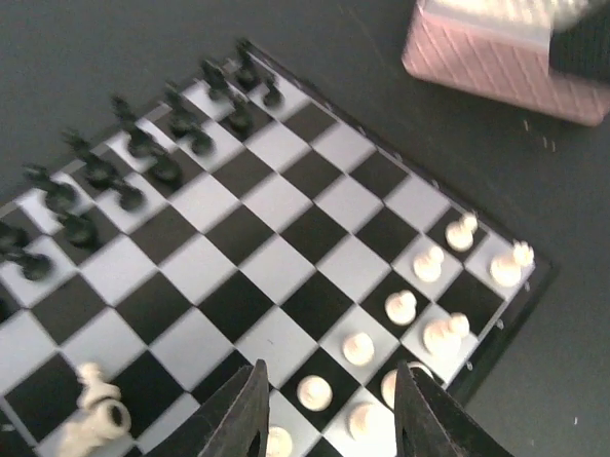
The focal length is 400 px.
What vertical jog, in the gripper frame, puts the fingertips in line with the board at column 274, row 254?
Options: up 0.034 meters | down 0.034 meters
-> down 0.034 meters
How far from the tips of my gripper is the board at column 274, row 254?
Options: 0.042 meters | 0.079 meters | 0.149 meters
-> 0.149 meters
